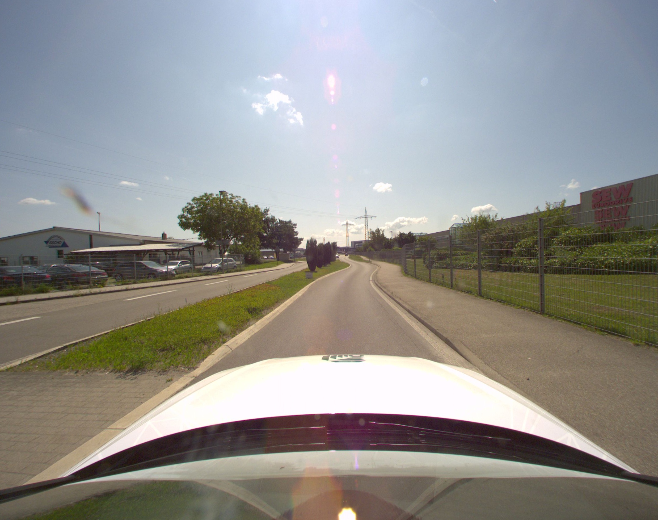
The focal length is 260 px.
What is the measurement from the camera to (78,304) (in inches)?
389

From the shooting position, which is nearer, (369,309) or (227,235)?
(369,309)

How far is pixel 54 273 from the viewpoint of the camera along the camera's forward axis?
1417 centimetres

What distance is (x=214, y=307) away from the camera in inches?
290

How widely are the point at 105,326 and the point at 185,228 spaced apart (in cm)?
3602

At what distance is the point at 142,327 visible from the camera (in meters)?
5.60

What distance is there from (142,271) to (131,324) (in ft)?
49.5

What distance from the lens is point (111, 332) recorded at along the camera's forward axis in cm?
540

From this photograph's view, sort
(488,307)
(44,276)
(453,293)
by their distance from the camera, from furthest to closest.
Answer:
(44,276)
(453,293)
(488,307)

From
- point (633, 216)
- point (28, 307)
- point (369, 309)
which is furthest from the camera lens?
point (633, 216)

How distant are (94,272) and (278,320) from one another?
15.8 m

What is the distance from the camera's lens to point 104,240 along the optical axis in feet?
117

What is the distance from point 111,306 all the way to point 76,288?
8.57 meters

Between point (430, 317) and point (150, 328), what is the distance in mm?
5889

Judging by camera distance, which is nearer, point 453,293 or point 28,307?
point 453,293

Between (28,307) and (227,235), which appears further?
(227,235)

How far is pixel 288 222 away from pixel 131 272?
166ft

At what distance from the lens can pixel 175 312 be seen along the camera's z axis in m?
7.14

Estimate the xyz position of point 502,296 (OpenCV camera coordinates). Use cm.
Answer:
(498, 103, 719)

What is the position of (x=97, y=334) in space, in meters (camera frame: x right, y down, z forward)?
(-4.55, 1.45, 5.30)

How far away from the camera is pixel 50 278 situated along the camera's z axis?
14.0m

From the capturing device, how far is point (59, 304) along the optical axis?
33.1 feet

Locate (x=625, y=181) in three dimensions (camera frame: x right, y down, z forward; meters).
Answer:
(50.20, -13.06, 41.38)
